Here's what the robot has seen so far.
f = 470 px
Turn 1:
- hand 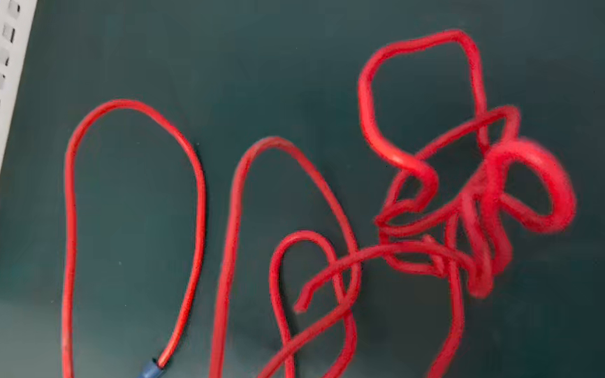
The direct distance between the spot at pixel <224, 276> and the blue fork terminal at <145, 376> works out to 5.1cm.
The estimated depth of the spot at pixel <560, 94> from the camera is 14.9cm.
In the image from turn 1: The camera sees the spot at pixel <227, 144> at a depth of 18.1cm.
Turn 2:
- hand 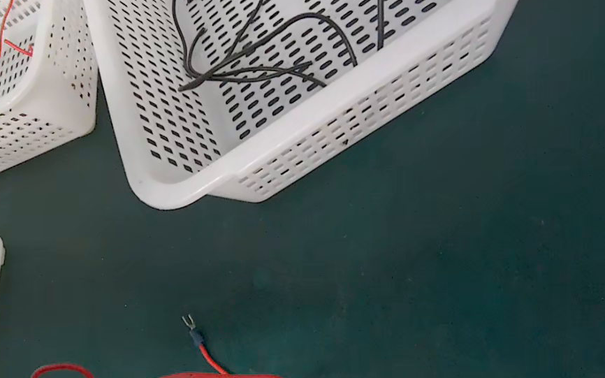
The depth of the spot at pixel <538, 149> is 30.0cm.
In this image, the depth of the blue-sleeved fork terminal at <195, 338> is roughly 32.8cm.
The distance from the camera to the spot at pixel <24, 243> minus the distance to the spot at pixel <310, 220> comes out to 9.8cm.
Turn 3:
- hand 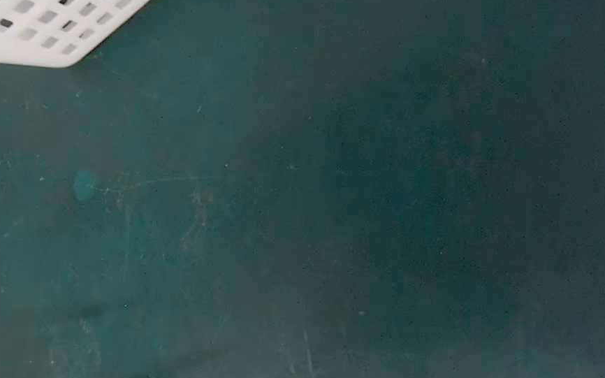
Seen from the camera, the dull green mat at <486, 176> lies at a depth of 17.6cm.
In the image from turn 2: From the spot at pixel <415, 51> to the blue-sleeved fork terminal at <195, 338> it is 22.7cm.
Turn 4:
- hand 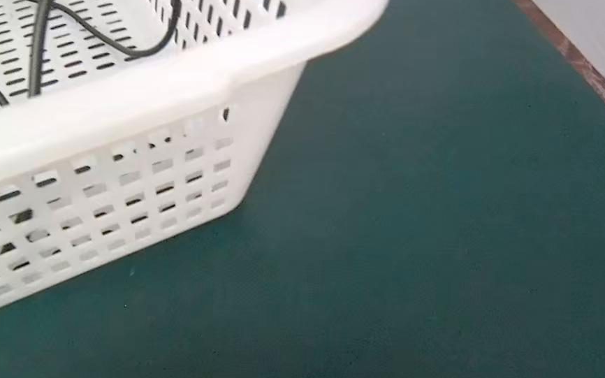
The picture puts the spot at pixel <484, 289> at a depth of 19.5cm.
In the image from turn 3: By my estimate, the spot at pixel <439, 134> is 18.2cm from the camera.
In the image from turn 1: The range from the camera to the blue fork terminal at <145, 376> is 17.6cm.
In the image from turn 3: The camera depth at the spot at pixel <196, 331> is 19.0cm.
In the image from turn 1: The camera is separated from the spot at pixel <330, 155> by 16.7cm.
